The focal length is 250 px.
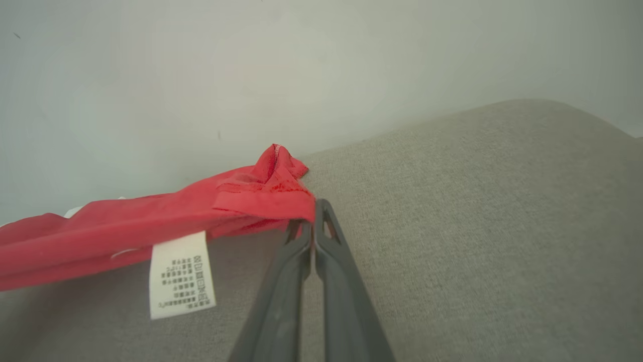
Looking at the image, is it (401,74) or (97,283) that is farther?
(401,74)

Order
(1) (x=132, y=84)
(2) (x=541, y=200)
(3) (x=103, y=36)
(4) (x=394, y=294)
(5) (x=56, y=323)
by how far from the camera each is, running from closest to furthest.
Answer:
(4) (x=394, y=294), (2) (x=541, y=200), (5) (x=56, y=323), (3) (x=103, y=36), (1) (x=132, y=84)

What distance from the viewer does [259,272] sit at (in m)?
0.217

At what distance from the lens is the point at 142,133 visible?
0.440 meters

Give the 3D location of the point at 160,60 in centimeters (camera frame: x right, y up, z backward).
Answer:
(-24.7, 21.4, -36.4)

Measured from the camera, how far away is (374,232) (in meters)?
0.217

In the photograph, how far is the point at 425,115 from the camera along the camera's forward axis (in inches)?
17.63

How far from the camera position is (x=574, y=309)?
142 millimetres

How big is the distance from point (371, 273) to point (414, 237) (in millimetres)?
48

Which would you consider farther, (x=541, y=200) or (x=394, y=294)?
(x=541, y=200)

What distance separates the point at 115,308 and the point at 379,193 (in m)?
0.284

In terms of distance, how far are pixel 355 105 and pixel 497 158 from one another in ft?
0.828

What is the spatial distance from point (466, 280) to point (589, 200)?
0.129 m

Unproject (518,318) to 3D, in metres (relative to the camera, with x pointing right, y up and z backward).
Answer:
(0.122, -0.073, -0.147)

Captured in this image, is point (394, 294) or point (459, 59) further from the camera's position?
point (459, 59)

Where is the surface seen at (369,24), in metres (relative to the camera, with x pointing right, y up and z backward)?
(0.068, 0.255, -0.350)

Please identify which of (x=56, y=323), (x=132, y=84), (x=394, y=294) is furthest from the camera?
(x=132, y=84)

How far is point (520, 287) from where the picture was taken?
158 mm

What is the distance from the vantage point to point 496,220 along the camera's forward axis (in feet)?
0.643

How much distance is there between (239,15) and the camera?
0.335 m

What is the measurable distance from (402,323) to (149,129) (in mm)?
504

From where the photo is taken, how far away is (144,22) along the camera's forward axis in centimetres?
33.1

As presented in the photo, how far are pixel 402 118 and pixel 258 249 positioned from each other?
0.358m
